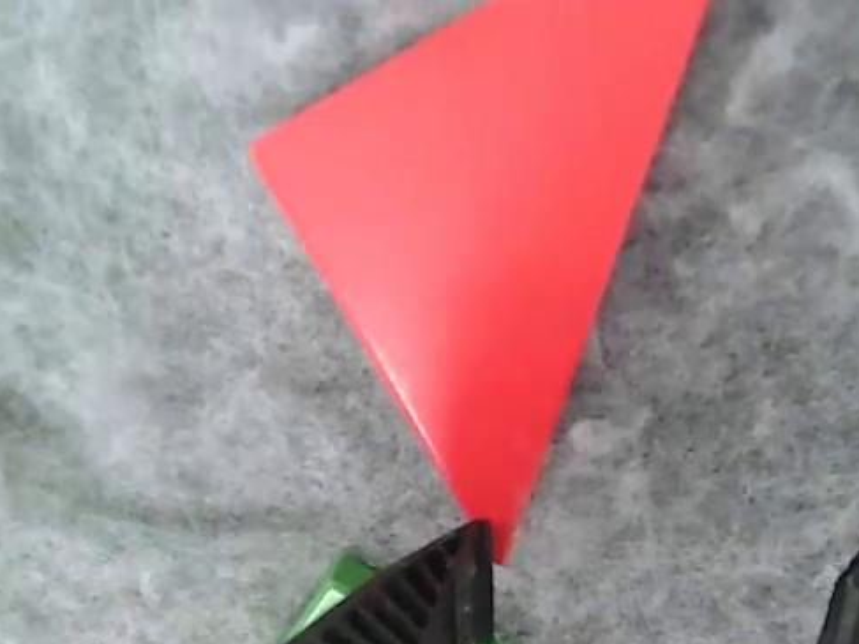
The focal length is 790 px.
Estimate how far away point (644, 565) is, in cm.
13.2
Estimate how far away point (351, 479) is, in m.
0.128
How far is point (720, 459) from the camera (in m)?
0.126
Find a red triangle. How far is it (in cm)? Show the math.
Position in the image: (457, 189)
Edge pixels: (254, 154), (608, 281)
Size in the image = √((608 - 254)² + (281 - 154)²) = 376 px
Physical size ≈ 5.0 cm
Depth = focal length × physical size / size in the image = 790 × 5.0 / 376 = 10.5 cm
